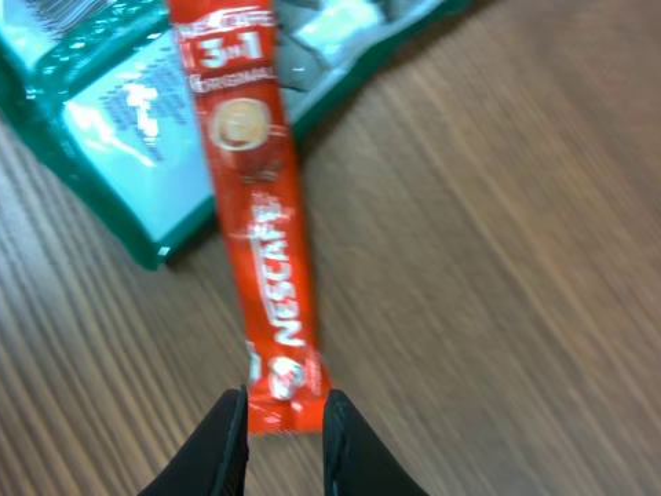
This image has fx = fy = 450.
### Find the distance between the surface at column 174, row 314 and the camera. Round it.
I'd say 16 centimetres.

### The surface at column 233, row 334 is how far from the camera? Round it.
Around 16 centimetres.

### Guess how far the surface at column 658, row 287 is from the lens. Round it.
It's roughly 16 centimetres from the lens.

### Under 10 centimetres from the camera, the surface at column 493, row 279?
Nope

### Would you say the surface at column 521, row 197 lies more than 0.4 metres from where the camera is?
Nope

